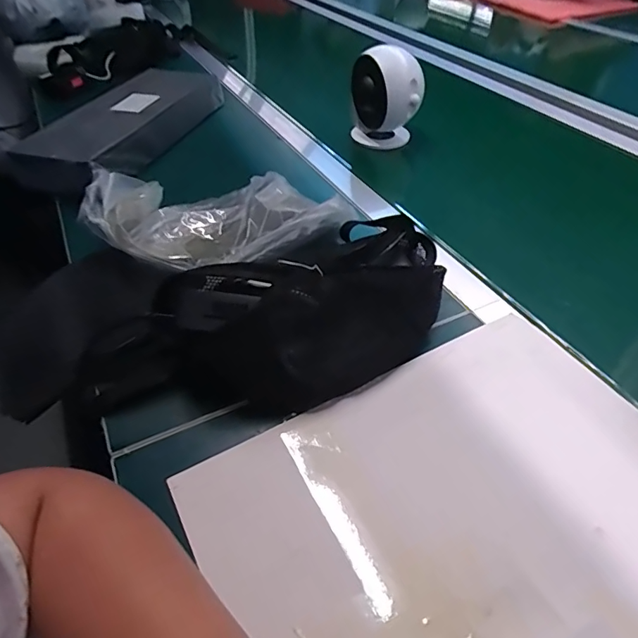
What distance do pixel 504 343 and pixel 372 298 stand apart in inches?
5.05

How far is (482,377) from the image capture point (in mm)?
404

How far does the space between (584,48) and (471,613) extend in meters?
1.902

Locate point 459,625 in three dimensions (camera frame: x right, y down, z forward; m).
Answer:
(0.083, 0.181, 0.281)

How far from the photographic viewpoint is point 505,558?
0.310m

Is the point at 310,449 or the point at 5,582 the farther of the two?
the point at 310,449

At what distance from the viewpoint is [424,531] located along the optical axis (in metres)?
0.325

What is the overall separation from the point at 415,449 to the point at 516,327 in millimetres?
166

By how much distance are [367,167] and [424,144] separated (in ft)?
0.325

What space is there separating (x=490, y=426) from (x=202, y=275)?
0.878ft

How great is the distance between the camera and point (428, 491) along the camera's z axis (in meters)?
0.345

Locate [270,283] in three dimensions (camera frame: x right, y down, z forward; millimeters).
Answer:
(-39, -29, 388)

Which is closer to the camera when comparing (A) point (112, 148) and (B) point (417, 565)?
(B) point (417, 565)

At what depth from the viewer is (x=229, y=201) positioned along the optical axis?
56.2 centimetres

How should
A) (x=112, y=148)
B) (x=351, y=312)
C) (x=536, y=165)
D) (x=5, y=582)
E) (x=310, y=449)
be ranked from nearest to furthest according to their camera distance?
(x=5, y=582) < (x=310, y=449) < (x=351, y=312) < (x=112, y=148) < (x=536, y=165)

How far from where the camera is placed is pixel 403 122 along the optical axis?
719mm

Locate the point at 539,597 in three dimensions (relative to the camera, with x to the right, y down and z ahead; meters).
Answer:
(0.135, 0.170, 0.291)

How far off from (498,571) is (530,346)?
0.196 meters

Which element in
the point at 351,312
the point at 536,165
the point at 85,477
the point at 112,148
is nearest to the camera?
the point at 85,477

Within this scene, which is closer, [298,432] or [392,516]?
[392,516]

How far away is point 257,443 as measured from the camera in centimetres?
37.2

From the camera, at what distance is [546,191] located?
2.710 feet

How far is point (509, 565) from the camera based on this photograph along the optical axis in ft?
1.005
